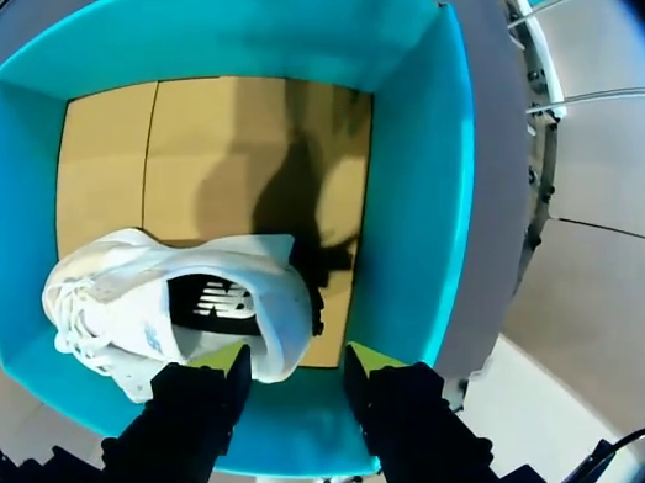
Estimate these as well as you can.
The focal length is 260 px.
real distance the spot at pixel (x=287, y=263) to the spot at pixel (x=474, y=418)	165.3 cm
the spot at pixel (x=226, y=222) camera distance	22.1 cm
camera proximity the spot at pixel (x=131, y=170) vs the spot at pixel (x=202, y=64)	the spot at pixel (x=202, y=64)
